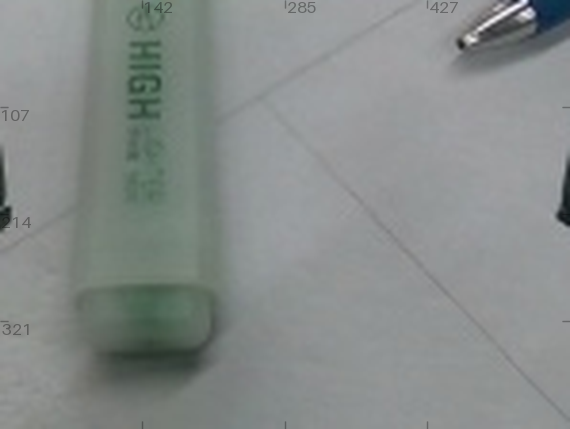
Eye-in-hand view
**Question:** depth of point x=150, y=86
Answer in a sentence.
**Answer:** The distance between the lens and point x=150, y=86 is 152 mm.

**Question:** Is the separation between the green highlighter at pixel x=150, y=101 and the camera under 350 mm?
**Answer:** yes

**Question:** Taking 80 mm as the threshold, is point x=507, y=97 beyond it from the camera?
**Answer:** yes

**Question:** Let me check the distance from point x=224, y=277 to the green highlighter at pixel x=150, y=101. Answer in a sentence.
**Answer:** The distance from point x=224, y=277 to the green highlighter at pixel x=150, y=101 is 35 mm.

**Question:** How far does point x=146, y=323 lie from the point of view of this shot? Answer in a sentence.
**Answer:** In this image, the depth of point x=146, y=323 is roughly 133 mm.

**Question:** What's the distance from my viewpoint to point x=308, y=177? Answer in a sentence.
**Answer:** The estimated depth of point x=308, y=177 from the camera is 161 mm.

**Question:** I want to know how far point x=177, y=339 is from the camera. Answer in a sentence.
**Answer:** Looking through the camera, point x=177, y=339 is about 135 mm away.

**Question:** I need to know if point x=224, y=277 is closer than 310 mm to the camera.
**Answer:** yes

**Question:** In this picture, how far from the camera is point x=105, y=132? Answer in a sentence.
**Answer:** Seen from the camera, point x=105, y=132 lies at a depth of 147 mm.

